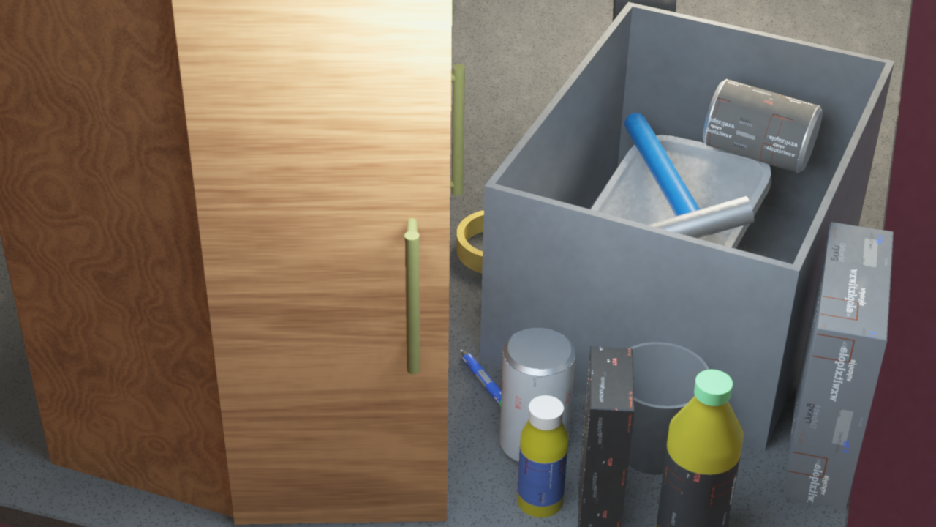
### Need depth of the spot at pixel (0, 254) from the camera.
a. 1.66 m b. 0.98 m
a

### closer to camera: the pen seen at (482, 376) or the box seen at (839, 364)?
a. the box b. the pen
a

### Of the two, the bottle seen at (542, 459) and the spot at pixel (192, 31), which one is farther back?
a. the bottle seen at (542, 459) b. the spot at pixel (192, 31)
a

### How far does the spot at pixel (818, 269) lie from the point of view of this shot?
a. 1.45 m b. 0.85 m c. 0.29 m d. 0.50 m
a

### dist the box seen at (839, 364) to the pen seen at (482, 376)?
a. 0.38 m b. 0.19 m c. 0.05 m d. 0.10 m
a

